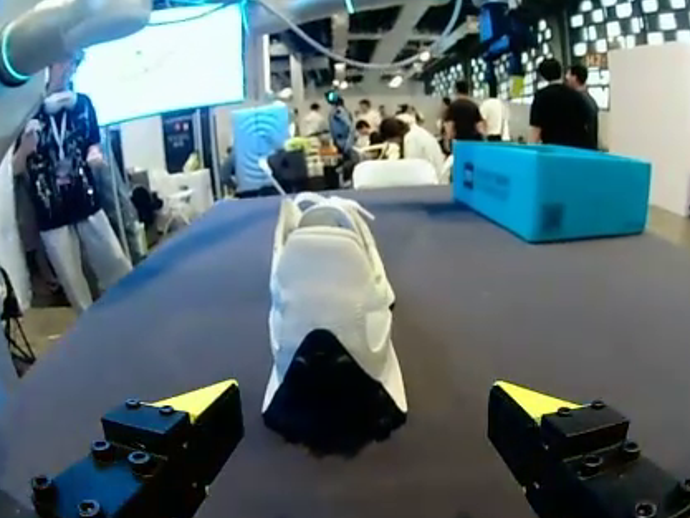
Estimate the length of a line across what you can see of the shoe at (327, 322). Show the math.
Real size ≈ 6.6 cm
Opposite edges: (270, 319), (390, 326)
Size in the image = √((390 - 270)² + (326 - 319)²) = 120 px
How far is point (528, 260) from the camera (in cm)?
43.7
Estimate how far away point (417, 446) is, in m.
0.18
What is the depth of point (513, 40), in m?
0.49
